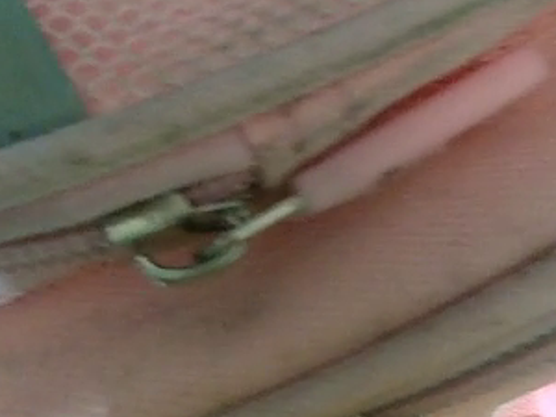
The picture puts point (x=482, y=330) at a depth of 7 centimetres.
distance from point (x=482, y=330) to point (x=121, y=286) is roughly 4 centimetres
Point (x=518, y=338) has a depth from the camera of 8 centimetres.
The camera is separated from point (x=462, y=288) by 8 centimetres.
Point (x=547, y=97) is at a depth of 8 centimetres.
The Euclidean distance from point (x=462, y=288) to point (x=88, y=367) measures 4 centimetres.
